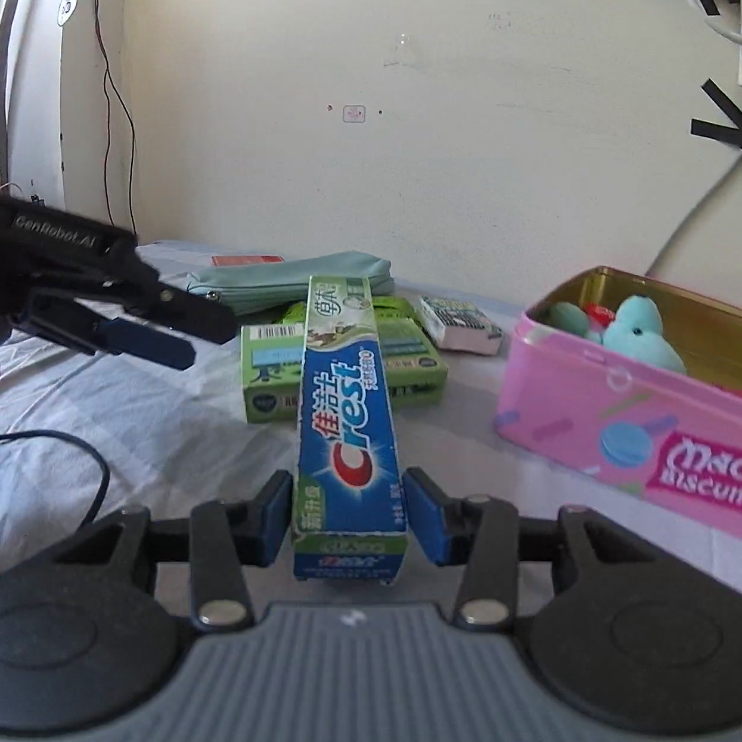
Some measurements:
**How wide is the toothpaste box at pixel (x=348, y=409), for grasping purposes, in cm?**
3.2

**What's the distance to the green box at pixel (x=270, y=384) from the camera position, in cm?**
24.8

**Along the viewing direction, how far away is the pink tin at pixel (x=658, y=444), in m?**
0.182

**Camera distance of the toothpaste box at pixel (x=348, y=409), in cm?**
15.9

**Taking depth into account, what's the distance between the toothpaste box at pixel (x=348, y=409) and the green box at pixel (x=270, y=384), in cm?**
10.1

